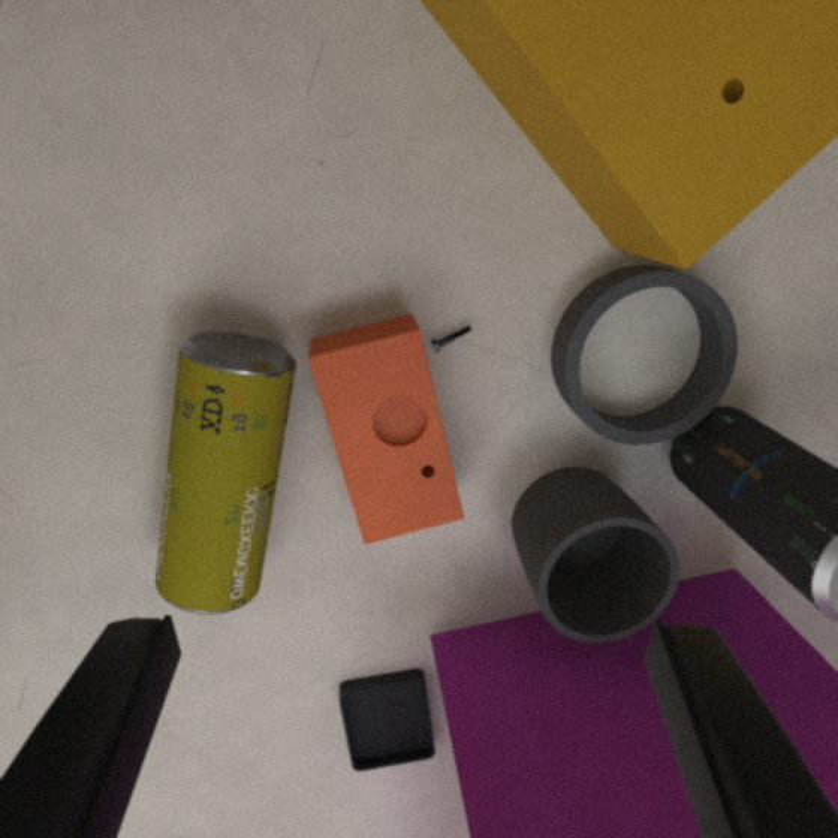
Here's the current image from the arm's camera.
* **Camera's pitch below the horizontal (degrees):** 68 degrees
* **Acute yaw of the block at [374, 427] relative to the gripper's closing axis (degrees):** 76 degrees
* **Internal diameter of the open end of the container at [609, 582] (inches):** 2.5 inches
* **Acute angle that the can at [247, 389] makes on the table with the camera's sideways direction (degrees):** 78 degrees
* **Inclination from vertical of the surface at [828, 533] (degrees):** 1 degree
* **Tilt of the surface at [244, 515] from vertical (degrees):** 57 degrees
